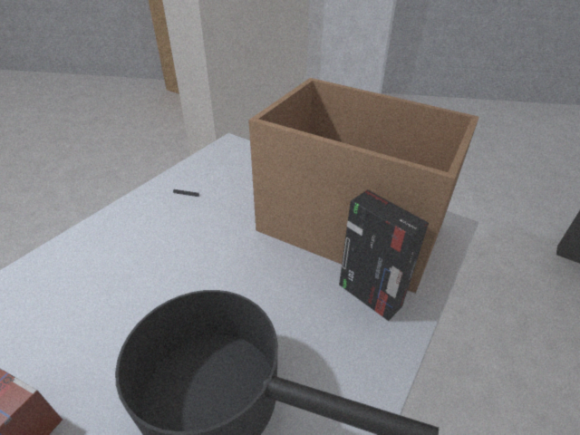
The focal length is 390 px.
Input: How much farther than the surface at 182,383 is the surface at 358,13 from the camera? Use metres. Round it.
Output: 1.5 metres
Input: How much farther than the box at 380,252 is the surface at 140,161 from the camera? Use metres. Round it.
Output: 1.5 metres
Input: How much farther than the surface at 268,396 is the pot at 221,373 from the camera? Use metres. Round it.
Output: 0.1 metres
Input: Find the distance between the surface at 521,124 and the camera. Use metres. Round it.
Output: 2.4 metres
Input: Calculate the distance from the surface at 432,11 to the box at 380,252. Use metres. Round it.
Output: 2.5 metres
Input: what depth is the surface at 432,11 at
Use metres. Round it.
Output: 2.4 metres
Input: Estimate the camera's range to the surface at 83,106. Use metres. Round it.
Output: 2.5 metres
